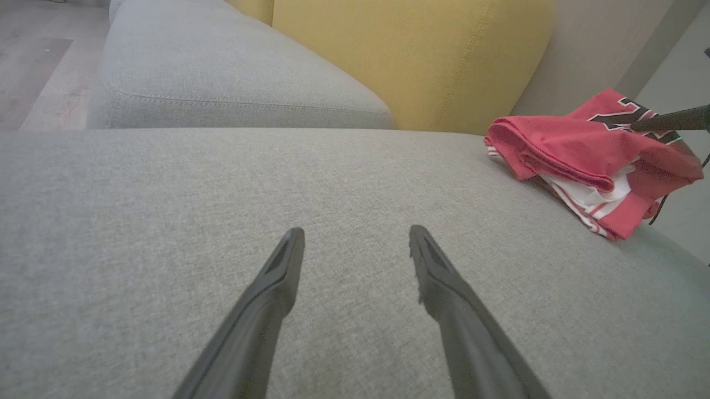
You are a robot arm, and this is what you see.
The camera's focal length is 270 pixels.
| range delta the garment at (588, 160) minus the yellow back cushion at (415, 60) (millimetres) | -335 |
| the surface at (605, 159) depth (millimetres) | 288 |
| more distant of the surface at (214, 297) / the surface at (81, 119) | surface at (81, 119) |
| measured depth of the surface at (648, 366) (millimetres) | 152 |
